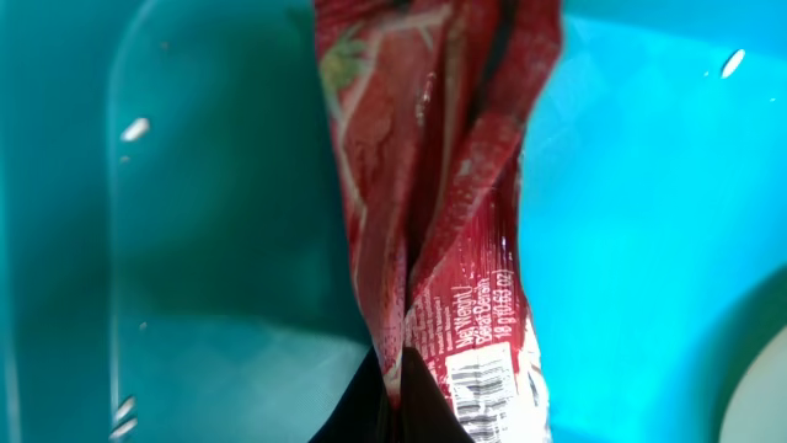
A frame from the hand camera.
**By how much, and which way, is the red wrapper at (x=431, y=97) off to the side of the gripper?**
0.9 cm to the right

**how much further does the gripper need to advance to be level with the red wrapper at (x=431, y=97)**
approximately 2.3 cm

